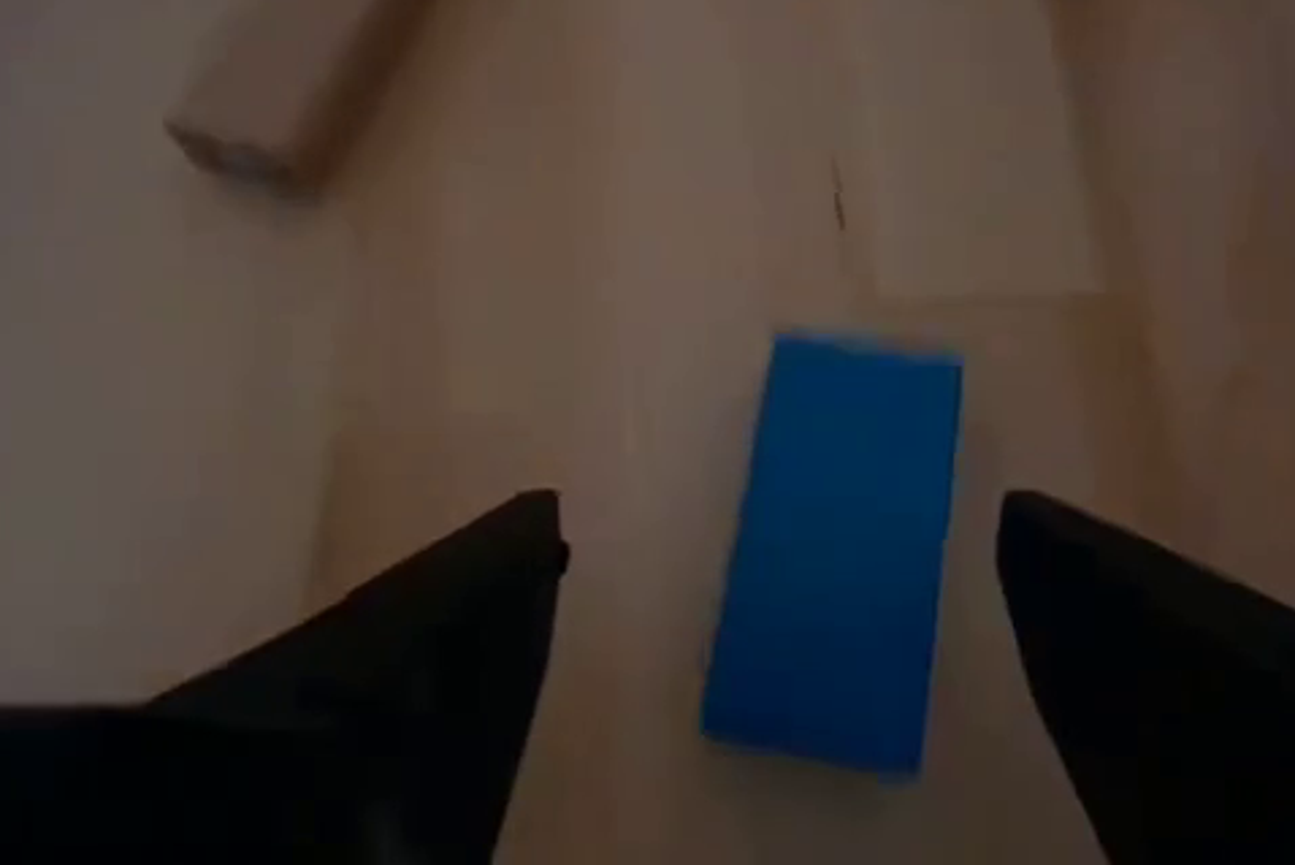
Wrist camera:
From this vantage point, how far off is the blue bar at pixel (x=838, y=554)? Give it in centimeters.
12.4 cm
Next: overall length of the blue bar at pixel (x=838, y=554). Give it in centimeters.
6.1 cm
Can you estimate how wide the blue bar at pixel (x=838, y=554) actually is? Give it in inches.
1.1 in
